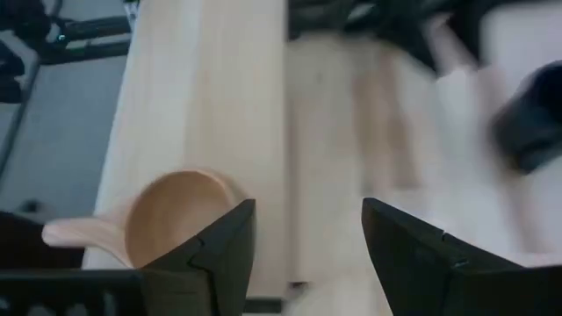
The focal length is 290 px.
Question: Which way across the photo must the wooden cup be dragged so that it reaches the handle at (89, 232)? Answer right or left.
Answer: Left.

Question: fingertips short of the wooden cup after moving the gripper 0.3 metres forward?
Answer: No.

